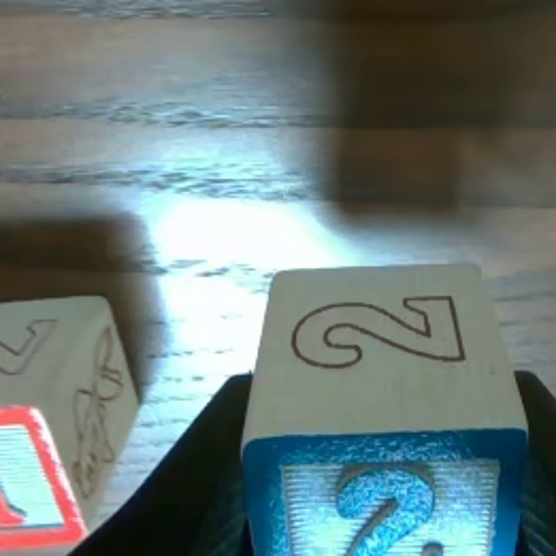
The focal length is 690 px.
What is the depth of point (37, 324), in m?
0.123
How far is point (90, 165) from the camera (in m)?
0.121
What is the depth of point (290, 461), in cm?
7.1
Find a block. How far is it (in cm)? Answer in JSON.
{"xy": [386, 416], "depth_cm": 7.1}
